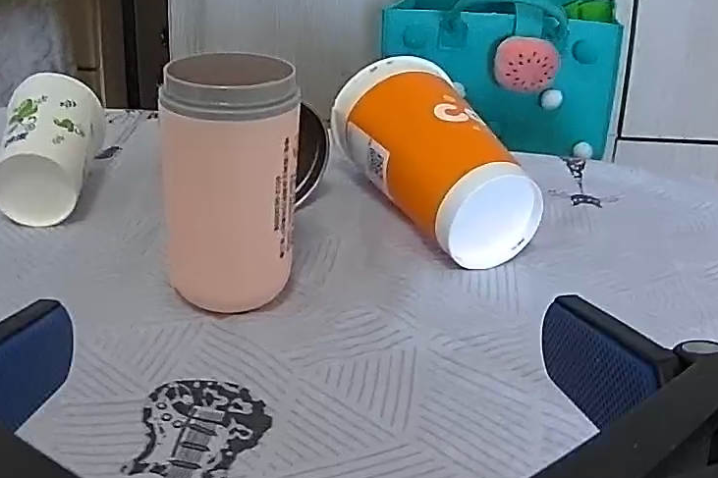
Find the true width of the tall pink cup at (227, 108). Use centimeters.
approx. 5.7 cm
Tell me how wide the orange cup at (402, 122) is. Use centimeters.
approx. 6.7 cm
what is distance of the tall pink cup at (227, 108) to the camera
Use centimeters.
approx. 29.4 cm
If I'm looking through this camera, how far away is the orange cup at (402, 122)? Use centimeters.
approx. 41.9 cm
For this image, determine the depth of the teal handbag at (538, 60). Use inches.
approx. 32.5 in
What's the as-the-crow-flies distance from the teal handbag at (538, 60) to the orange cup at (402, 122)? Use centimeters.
approx. 47.0 cm
